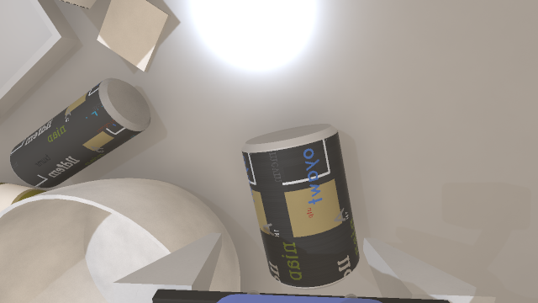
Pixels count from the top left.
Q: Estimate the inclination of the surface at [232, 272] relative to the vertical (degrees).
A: 13°
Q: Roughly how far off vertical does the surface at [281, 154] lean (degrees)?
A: 89°
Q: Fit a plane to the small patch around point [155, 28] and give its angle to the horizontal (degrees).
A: 0°
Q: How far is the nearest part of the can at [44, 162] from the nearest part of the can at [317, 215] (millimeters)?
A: 99 mm
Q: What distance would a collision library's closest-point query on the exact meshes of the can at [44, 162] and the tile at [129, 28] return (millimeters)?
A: 17 mm
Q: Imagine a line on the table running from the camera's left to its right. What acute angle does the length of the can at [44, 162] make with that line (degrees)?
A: 29°
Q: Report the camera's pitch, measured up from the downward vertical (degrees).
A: 18°
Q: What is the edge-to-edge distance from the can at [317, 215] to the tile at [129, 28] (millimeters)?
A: 126 mm
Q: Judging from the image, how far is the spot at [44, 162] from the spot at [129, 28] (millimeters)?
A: 144 mm
